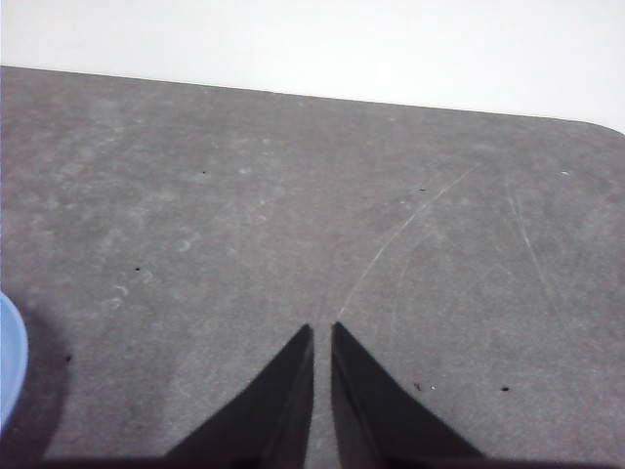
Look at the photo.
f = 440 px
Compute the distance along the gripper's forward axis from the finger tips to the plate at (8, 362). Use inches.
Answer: That'd be 3.2 in.
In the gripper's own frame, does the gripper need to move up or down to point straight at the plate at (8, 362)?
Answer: The gripper should go down.
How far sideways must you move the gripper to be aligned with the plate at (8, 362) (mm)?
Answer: Probably 159 mm to the left.
